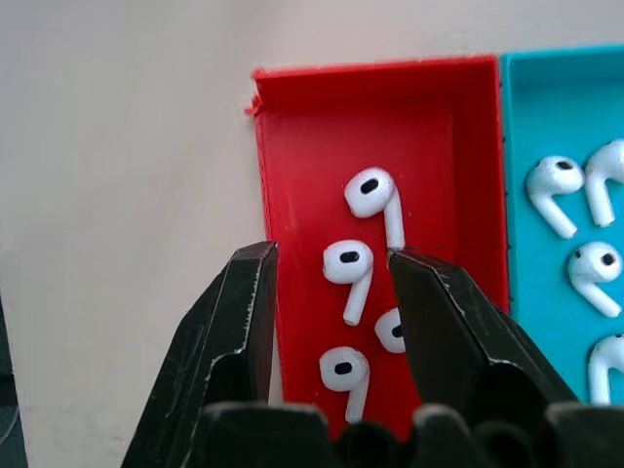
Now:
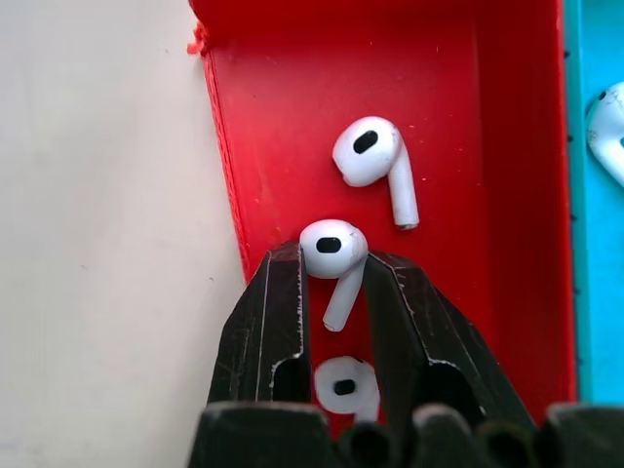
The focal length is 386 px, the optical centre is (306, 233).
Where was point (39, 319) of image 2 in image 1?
[107, 305]
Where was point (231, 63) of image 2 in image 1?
[275, 123]
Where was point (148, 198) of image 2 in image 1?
[203, 216]
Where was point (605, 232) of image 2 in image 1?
[542, 262]
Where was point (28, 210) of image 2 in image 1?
[110, 219]
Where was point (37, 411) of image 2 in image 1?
[95, 381]
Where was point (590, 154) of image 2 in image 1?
[530, 204]
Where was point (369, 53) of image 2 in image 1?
[374, 123]
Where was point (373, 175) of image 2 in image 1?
[373, 210]
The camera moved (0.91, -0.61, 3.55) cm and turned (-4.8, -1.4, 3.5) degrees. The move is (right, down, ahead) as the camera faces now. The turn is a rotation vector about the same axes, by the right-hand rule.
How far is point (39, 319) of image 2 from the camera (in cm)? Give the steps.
Match in image 1: (107, 305)
Lens distortion: small
Corrected for the turn = (107, 305) rotated by (4.8, 1.4, -3.5) degrees = (125, 283)
Parallax in x = 125 - 39 = 86 px
Pixels from centre = 125 - 306 = -181 px
Depth = (focal length × move right - pixels from centre × move ahead) / parallax = (386 × 0.91 - (-181) × 3.55) / 86 = (351.26 - (-642.55)) / 86 = 993.81 / 86 = 11.6 cm
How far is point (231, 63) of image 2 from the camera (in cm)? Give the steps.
Match in image 1: (275, 123)
Lens distortion: small
Corrected for the turn = (275, 123) rotated by (4.8, 1.4, -3.5) degrees = (276, 89)
Parallax in x = 276 - 231 = 45 px
Pixels from centre = 276 - 306 = -30 px
Depth = (focal length × move right - pixels from centre × move ahead) / parallax = (386 × 0.91 - (-30) × 3.55) / 45 = (351.26 - (-106.5)) / 45 = 457.76 / 45 = 10.2 cm
